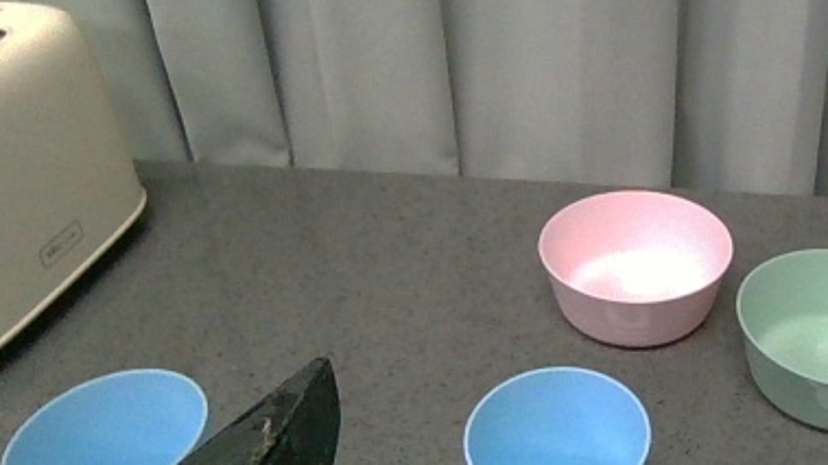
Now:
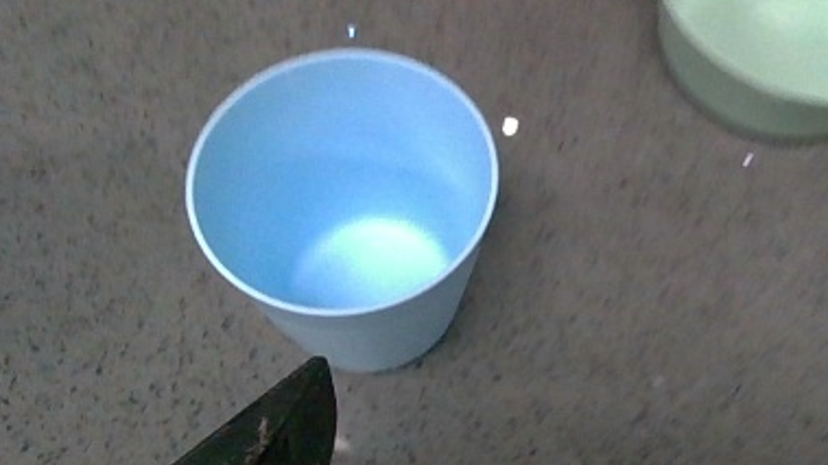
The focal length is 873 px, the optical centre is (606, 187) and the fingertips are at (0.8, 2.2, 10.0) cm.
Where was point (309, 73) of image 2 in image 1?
[525, 382]
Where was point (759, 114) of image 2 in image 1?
out of view
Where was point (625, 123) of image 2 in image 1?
[733, 432]
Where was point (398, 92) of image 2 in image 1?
[580, 391]
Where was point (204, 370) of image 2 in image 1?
out of view
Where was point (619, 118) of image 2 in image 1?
[728, 430]
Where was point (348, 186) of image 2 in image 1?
out of view
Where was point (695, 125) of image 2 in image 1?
[786, 429]
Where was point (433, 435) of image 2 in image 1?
out of view
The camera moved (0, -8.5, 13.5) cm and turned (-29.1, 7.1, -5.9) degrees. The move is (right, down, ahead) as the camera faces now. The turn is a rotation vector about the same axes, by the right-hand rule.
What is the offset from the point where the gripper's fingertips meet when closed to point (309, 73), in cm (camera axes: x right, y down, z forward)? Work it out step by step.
In image 1: (525, 382)
Lens distortion: small
With the camera's turn undone = (525, 382) rotated by (29.1, -7.1, 5.9) degrees = (412, -88)
Shift in y = -88 - 73 = -161 px
Pixels from centre = -88 - 187 = -275 px
Depth = (focal length * move down - pixels from centre * move ahead) / shift = (873 * (-8.5) - (-275) * 13.5) / (-161) = (-7420.5 - (-3712.5)) / (-161) = -3708 / (-161) = 23.0 cm
Right of the camera = (x - centre x) * depth / focal length = (309 - 606) * 23.0 / 873 = -7.8 cm
Down from the camera = (y - centre y) * depth / focal length = (73 - 187) * 23.0 / 873 = -3.0 cm
Offset = (right, down, depth) - fingertips = (-7.8, -3.0, 23.0) - (0.8, 2.2, 10.0) = (-8.6, -5.2, 13.0) cm
Between the fingers? no
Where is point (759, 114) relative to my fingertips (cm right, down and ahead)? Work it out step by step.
In image 1: out of view, so can't triangulate
Depth by eye: about 32.7 cm
Right of the camera = (x - centre x) * depth / focal length = (759 - 606) * 32.7 / 873 = 5.7 cm
Down from the camera = (y - centre y) * depth / focal length = (114 - 187) * 32.7 / 873 = -2.7 cm
Offset = (right, down, depth) - fingertips = (5.7, -2.7, 32.7) - (0.8, 2.2, 10.0) = (4.9, -4.9, 22.7) cm
Between the fingers? no
